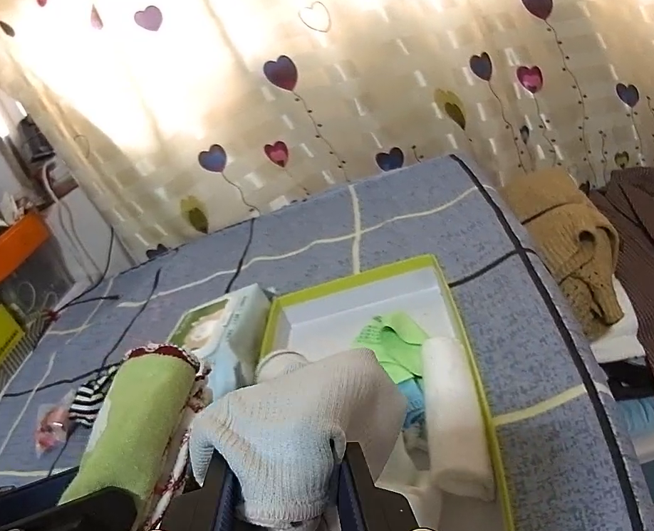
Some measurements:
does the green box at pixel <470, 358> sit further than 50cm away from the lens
no
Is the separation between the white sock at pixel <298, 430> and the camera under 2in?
no
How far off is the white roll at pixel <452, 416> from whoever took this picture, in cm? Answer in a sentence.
In camera coordinates, the white roll at pixel <452, 416> has a depth of 22.2cm.
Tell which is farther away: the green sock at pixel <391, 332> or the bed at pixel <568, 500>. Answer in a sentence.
Looking at the green sock at pixel <391, 332> and the bed at pixel <568, 500>, the one further back is the green sock.
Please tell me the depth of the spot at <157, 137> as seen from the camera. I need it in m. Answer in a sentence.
From the lens, the spot at <157, 137> is about 0.697m away.
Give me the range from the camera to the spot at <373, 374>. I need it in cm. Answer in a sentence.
The spot at <373, 374> is at a depth of 14.4cm.
